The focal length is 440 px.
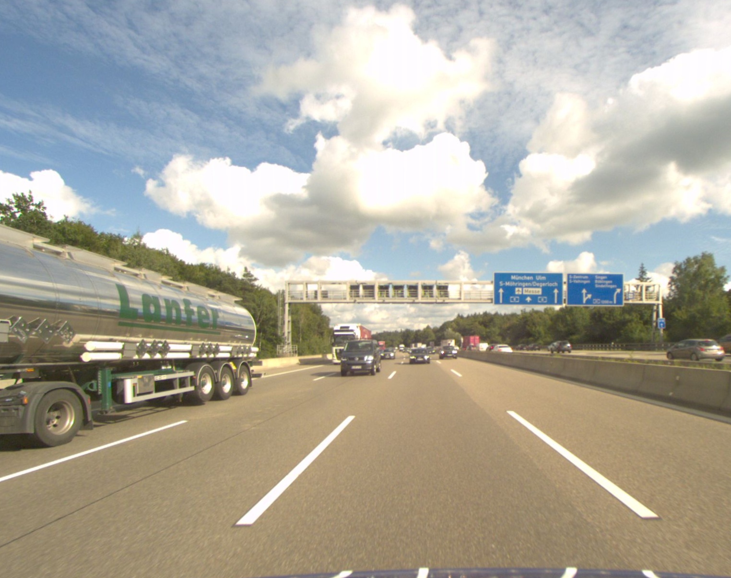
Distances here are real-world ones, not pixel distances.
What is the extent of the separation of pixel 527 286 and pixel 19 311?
52795mm

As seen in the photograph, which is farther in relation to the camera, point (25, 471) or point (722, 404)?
point (722, 404)

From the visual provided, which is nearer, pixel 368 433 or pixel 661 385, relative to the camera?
pixel 368 433

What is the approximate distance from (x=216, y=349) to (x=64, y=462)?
7.16 meters

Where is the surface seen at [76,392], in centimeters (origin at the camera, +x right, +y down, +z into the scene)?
(-510, 191, 846)

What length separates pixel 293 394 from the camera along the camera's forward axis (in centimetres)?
1596

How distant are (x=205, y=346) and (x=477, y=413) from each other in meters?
8.44

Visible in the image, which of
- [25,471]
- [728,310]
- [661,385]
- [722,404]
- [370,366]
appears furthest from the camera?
[728,310]

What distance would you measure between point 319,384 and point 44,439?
12.4m

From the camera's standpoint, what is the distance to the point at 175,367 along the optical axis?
41.2 feet

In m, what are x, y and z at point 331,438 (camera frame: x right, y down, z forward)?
(-0.59, 2.76, 7.94)

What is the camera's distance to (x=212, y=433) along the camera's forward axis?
29.8 ft

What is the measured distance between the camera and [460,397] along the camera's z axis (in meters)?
12.9

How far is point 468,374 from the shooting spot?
72.6 feet

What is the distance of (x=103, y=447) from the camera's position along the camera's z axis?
8371 mm

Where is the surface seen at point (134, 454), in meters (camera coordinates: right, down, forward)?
(-3.78, 2.78, 7.57)

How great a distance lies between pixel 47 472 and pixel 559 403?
10579mm

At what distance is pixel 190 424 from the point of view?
10.4 meters

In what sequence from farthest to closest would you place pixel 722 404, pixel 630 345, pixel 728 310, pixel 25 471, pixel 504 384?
1. pixel 630 345
2. pixel 728 310
3. pixel 504 384
4. pixel 722 404
5. pixel 25 471

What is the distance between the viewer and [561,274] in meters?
53.2

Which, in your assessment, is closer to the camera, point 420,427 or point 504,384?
point 420,427

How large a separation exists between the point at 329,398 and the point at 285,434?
5937 millimetres

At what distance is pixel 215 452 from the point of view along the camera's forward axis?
735 centimetres
